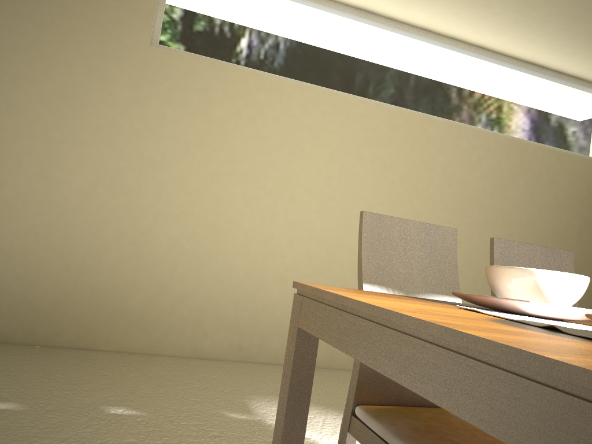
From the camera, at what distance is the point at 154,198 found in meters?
3.70

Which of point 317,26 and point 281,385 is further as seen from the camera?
point 317,26

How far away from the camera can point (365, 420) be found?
1.34 m

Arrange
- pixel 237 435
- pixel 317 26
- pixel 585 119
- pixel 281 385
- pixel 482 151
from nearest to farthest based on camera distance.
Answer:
1. pixel 281 385
2. pixel 237 435
3. pixel 317 26
4. pixel 482 151
5. pixel 585 119

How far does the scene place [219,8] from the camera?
3.99 m

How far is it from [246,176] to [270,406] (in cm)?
175

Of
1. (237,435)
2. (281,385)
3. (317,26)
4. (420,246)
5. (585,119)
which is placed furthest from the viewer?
(585,119)

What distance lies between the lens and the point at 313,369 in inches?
47.9

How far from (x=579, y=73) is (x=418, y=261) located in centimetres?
440

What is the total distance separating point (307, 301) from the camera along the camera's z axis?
1173mm

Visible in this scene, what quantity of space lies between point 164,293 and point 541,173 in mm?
3554

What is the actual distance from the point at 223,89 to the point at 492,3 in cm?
217

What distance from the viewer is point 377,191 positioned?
14.0 ft

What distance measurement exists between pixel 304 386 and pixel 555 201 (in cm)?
440

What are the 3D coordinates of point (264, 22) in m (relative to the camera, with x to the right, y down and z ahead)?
(-0.25, -1.60, 4.10)

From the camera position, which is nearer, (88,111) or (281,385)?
(281,385)

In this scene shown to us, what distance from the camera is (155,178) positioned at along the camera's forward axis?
371 centimetres

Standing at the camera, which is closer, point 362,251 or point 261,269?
point 362,251

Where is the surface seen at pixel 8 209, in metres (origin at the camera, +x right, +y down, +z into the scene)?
(-1.91, -0.08, 3.41)

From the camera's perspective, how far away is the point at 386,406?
144cm

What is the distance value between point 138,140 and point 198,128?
44 centimetres

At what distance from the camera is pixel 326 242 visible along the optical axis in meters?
4.11

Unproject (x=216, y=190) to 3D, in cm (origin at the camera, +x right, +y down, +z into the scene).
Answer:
(-60, -24, 384)
